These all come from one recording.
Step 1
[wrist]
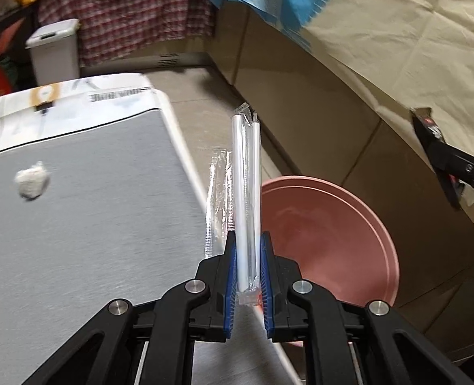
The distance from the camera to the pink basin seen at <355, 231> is 0.37 m.
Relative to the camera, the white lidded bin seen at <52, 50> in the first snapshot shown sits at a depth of 0.59 m.
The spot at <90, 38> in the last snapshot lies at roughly 0.77 m from the camera.
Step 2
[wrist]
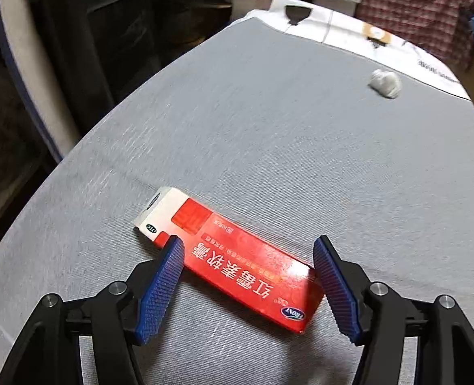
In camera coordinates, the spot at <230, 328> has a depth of 0.12 m.
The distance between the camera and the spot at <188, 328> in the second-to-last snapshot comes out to 0.06 m.
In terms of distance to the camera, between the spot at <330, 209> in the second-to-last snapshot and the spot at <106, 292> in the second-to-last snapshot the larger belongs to the spot at <330, 209> in the second-to-last snapshot.
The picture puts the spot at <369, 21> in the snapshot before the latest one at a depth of 0.28 m.
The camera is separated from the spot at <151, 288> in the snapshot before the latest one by 0.20 m.
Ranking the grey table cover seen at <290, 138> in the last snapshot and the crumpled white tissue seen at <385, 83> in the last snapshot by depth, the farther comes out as the crumpled white tissue.
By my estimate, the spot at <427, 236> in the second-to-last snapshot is 0.33 m from the camera.
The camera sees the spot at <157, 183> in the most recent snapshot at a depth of 0.17 m.
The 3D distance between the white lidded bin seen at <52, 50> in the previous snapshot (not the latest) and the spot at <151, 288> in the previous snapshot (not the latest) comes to 0.91 m.
